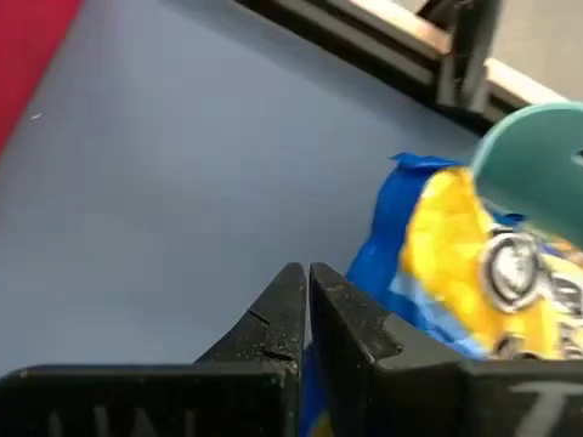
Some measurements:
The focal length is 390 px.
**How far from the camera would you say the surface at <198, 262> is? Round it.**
~19 centimeters

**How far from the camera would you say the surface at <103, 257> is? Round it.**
~19 centimeters

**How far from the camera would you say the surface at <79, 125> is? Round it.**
~19 centimeters

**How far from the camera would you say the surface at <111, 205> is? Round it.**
~19 centimeters

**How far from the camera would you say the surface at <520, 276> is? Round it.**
~12 centimeters

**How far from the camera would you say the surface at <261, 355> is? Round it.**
~6 centimeters

